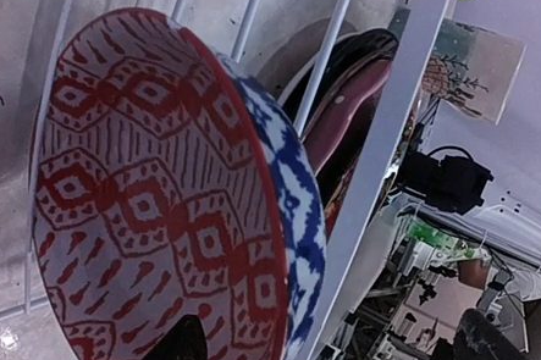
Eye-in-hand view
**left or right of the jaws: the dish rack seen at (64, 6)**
Left, as far as I can tell.

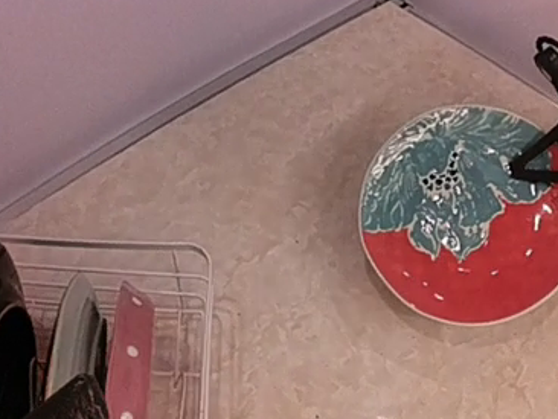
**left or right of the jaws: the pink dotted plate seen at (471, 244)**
Right, as far as I can tell.

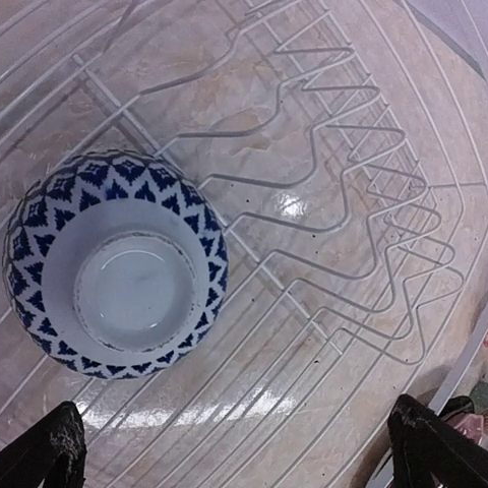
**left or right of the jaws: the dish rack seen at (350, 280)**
Right, as far as I can tell.

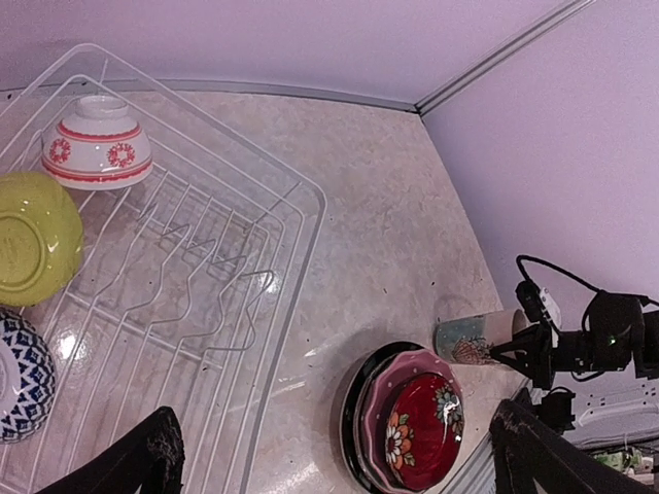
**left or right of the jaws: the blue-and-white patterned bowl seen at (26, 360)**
Left, as far as I can tell.

